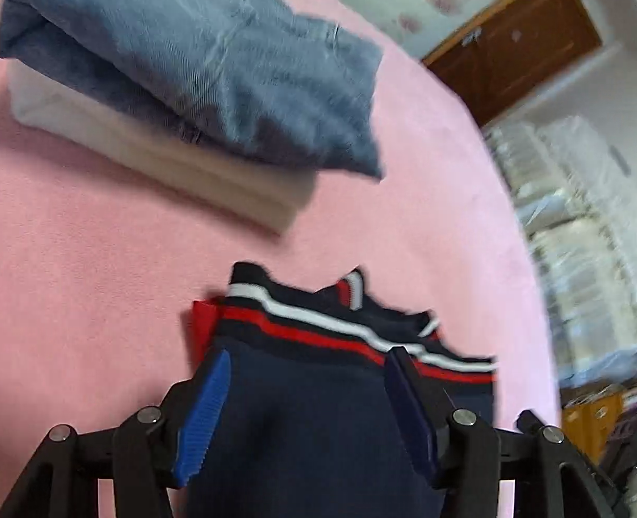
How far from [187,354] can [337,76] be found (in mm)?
219

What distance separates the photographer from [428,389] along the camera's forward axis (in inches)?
3.30

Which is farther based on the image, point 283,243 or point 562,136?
point 562,136

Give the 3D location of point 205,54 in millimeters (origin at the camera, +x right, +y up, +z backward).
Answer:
(-63, 119, -150)

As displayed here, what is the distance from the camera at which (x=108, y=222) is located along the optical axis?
165 millimetres

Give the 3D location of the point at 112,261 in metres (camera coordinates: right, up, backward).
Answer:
(-0.117, 0.000, -0.158)

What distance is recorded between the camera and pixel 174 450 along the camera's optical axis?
0.060m

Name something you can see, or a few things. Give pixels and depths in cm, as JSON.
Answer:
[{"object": "brown wooden door", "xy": [514, 58], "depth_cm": 195.8}, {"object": "folded blue denim garment", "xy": [199, 53], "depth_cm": 14.6}, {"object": "navy jacket", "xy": [304, 452], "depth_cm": 16.2}]

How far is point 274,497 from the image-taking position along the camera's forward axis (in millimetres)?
141

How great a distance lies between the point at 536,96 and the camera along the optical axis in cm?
213.4

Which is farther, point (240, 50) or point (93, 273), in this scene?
point (240, 50)

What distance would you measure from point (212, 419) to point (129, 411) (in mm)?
82

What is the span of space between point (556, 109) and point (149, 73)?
3.042 m

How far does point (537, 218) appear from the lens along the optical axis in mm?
1261

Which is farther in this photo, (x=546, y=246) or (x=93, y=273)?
(x=546, y=246)

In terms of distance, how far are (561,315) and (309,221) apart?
4.121 ft

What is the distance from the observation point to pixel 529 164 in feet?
4.643

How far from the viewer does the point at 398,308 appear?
0.994ft
